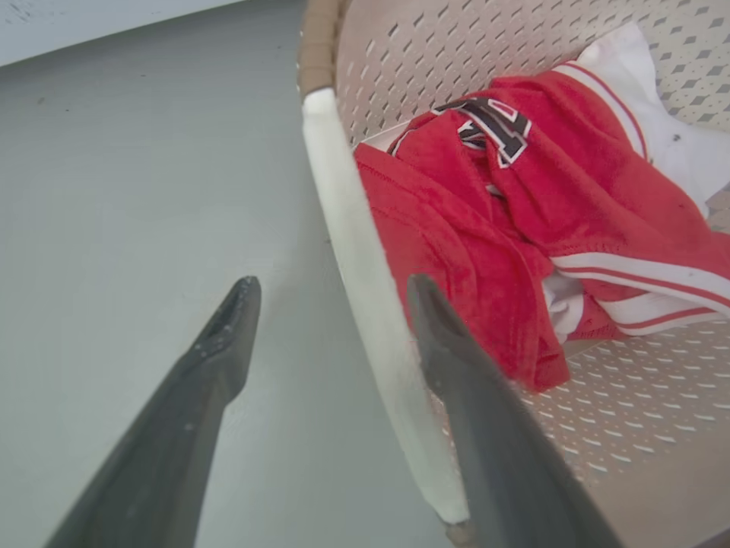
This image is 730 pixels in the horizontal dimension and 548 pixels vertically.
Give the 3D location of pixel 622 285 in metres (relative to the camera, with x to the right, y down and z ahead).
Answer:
(0.148, 0.006, 0.219)

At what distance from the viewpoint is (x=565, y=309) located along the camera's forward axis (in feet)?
0.793

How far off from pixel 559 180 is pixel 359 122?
122mm

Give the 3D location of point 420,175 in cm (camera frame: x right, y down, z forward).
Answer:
(3.6, -6.3, 23.9)

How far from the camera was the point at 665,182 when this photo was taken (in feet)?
0.690

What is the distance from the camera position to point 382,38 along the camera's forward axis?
174 mm

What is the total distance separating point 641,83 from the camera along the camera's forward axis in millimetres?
258

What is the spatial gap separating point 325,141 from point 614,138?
0.191 metres

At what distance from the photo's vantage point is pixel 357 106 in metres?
0.202

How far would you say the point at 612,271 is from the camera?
21.9 centimetres

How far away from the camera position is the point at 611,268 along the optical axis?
21.9 centimetres

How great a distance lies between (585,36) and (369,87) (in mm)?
165

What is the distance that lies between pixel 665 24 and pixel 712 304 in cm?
18.9

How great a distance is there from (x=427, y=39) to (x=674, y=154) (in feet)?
0.580

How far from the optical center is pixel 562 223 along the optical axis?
0.226m

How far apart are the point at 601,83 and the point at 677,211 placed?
0.314 ft

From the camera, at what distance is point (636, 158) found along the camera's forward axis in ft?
0.699

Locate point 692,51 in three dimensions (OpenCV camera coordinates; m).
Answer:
(0.224, -0.152, 0.248)
